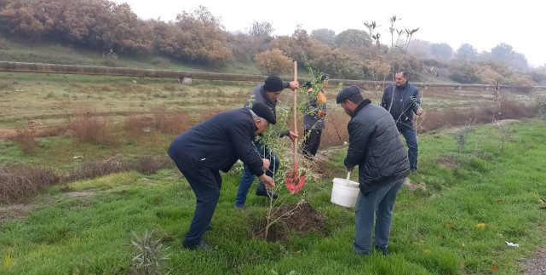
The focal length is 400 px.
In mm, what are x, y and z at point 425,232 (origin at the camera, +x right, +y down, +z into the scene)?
(2092, 1297, 5459)

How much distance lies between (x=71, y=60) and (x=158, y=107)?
9.02 m

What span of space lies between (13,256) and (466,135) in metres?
13.0

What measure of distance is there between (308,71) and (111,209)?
3.59 meters

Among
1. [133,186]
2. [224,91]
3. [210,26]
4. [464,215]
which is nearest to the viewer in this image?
[464,215]

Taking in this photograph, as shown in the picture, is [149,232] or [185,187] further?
[185,187]

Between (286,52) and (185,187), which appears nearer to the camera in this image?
(185,187)

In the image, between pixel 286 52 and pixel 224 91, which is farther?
pixel 286 52

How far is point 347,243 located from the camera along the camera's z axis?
4.72m

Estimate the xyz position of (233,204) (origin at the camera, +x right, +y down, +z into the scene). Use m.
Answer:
(-0.58, 0.99, 5.87)

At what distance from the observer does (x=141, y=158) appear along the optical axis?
994cm

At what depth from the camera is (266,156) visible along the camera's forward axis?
5.06 metres

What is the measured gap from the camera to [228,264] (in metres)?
4.24

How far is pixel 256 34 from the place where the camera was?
45.5m

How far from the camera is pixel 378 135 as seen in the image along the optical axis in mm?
4044

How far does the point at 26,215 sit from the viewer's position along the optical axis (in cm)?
596

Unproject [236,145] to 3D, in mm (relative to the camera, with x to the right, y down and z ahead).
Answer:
(-372, 77, 4041)

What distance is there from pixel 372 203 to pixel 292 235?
123 cm

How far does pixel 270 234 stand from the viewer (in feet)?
16.4

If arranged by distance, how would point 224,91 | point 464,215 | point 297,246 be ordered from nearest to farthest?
point 297,246, point 464,215, point 224,91

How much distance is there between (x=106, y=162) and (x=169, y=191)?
10.7ft

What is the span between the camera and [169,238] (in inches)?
181

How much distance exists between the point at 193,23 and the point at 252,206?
2678cm
